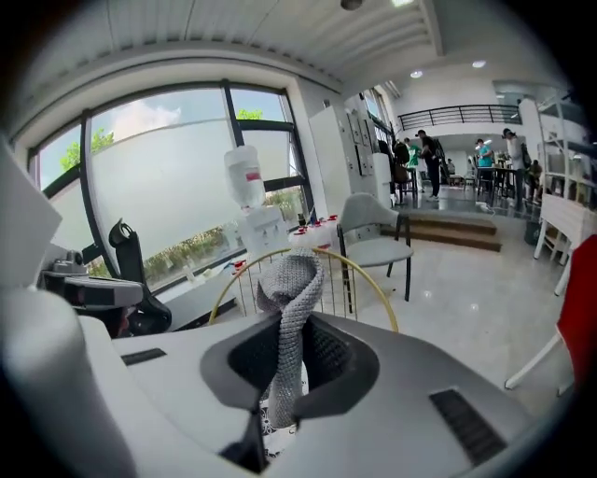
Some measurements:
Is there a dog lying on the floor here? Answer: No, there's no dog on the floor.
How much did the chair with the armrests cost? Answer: Can't tell from the photo.
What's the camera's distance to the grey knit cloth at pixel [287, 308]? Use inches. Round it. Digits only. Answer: 3
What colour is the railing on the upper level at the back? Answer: The railing is black.
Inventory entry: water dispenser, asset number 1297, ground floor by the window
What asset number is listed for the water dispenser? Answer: Asset number 1297
